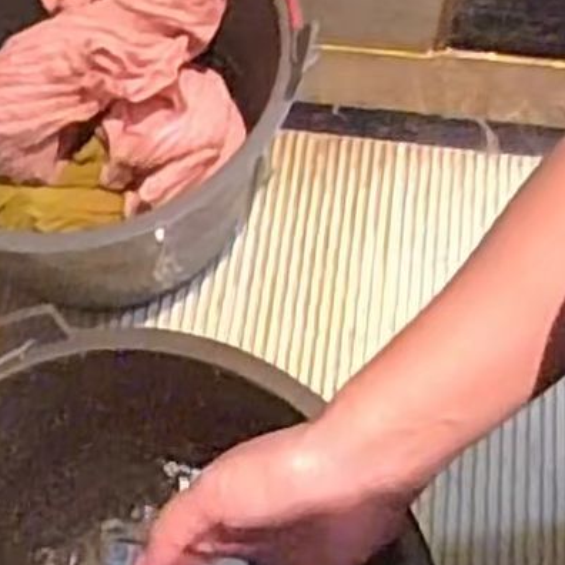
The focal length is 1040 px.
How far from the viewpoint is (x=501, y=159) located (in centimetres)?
79.1

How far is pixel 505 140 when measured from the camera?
2.710 feet

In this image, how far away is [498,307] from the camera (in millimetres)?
457

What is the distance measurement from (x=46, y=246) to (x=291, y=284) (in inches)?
8.88

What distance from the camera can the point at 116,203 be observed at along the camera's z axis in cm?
70.6

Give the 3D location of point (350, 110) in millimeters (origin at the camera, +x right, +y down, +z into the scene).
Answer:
(55, -139, 831)

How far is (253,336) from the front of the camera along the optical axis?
0.716 m

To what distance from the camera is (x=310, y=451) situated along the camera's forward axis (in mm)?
460

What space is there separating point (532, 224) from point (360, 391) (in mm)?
107

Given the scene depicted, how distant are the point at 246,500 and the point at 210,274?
305 millimetres

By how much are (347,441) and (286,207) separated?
337mm

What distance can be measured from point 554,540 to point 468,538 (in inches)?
2.13

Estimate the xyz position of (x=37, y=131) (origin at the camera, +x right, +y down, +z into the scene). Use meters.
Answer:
(-0.158, -0.097, 0.666)

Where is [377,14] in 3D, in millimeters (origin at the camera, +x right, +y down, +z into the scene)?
(77, -216, 827)

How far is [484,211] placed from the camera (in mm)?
769

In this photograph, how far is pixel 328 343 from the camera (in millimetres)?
713

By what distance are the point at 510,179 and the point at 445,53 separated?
133 millimetres

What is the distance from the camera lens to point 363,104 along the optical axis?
83.4 centimetres
